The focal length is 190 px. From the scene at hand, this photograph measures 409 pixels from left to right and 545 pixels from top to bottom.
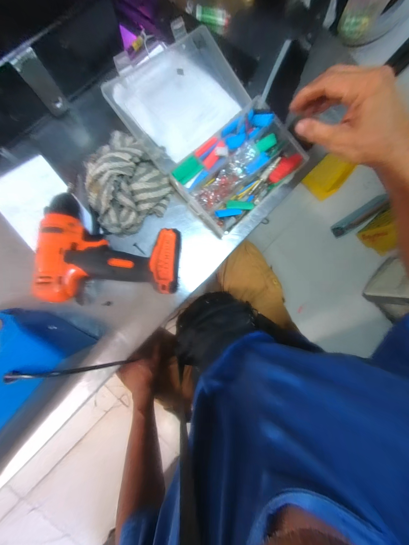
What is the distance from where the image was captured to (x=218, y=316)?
1.330 feet

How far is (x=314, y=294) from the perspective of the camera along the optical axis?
1.17 metres

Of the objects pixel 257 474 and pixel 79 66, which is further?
pixel 79 66

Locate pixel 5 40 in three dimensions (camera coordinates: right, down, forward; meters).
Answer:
(-0.254, -0.297, 0.238)

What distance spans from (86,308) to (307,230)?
123.8 cm

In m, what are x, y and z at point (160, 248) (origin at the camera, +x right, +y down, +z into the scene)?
(-0.056, -0.030, 0.238)

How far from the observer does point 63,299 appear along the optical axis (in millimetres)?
238

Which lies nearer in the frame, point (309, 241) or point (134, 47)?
point (134, 47)

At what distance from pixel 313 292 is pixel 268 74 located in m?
1.13

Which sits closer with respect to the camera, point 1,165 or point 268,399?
point 268,399

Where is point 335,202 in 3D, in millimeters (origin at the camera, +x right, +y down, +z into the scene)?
(762, -406, 1079)

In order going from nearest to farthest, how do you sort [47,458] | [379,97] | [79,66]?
[379,97]
[79,66]
[47,458]

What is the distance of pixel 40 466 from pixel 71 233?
1323mm

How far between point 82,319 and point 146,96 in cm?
36.4

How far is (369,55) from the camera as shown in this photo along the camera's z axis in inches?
35.21

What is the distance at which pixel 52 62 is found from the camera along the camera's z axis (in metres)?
0.24

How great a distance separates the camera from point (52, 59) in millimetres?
239

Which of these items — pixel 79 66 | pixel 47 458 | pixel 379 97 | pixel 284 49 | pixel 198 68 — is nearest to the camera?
pixel 379 97

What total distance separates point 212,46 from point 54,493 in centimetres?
174.1

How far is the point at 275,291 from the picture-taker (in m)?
0.50

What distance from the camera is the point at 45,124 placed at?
286mm

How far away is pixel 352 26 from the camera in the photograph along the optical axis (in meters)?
0.59

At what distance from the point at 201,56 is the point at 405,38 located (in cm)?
123.5
